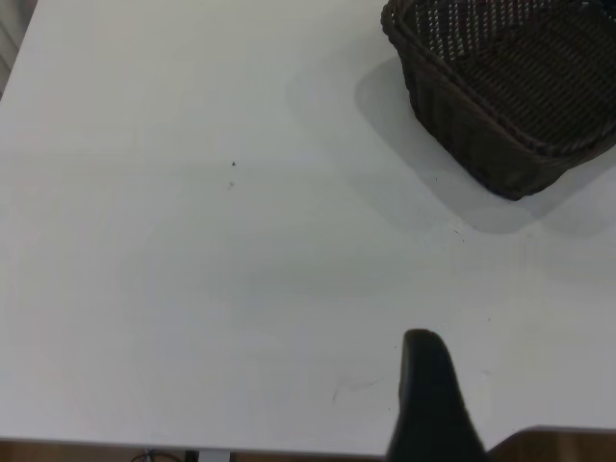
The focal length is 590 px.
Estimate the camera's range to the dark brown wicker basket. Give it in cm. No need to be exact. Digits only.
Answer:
53
